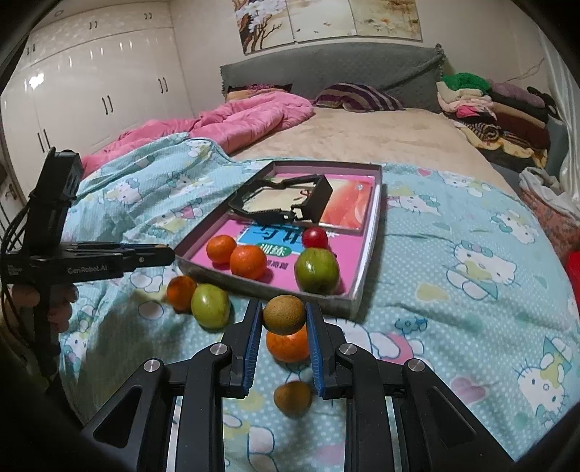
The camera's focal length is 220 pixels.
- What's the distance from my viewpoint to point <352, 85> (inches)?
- 47in
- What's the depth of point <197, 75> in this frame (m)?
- 2.02m
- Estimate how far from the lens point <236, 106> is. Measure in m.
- 1.25m
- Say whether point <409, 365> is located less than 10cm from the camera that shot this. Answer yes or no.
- yes
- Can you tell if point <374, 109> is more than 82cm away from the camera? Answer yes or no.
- yes
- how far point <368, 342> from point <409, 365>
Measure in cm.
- 10cm
